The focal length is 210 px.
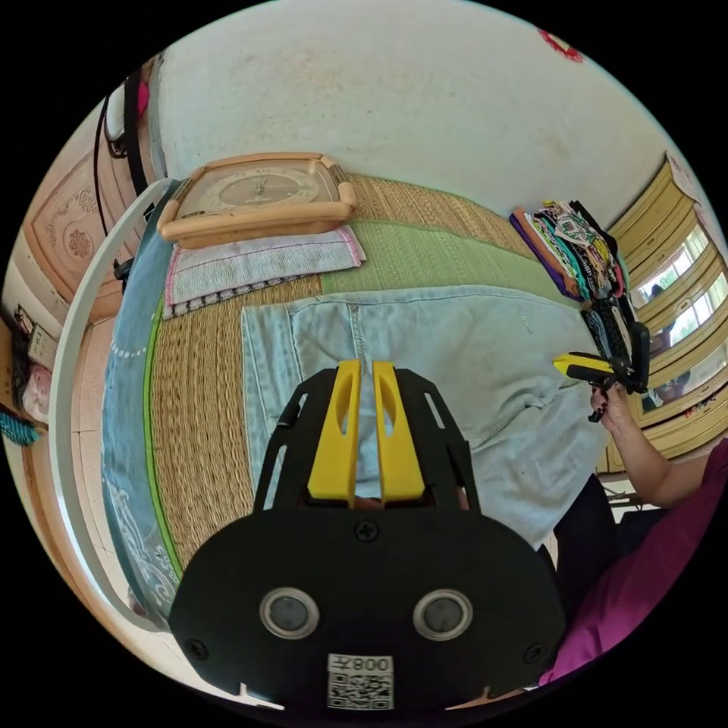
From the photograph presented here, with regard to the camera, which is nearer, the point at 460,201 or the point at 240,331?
the point at 240,331

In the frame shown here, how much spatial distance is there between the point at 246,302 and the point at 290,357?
182mm

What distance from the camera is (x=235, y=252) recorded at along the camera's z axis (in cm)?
38.3

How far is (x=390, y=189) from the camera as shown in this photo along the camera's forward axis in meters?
0.697

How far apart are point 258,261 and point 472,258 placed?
0.694 meters

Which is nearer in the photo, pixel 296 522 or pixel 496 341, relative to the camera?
pixel 296 522

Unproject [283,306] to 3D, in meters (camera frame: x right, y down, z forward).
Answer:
(-0.141, -0.108, 0.334)

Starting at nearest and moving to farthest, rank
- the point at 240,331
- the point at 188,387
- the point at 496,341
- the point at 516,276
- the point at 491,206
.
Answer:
1. the point at 188,387
2. the point at 240,331
3. the point at 496,341
4. the point at 516,276
5. the point at 491,206

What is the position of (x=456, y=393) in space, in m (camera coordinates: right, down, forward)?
(0.191, 0.049, 0.439)

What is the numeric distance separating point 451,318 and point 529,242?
1.102 meters

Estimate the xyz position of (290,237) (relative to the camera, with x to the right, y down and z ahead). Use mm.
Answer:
(-189, -327, 445)

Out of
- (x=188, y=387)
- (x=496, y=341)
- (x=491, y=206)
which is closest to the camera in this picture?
(x=188, y=387)

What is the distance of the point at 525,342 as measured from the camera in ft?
1.921

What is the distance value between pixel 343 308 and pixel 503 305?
552mm

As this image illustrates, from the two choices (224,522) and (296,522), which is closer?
(296,522)

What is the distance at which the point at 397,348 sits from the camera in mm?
422

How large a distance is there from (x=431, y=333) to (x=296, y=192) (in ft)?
1.803

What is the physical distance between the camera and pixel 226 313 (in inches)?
14.46

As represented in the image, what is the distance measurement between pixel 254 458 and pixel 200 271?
0.397 meters

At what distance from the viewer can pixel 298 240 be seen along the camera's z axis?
0.443m

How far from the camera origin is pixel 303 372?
1.097 ft

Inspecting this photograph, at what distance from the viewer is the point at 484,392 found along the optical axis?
0.455 m

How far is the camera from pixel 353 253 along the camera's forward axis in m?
0.468
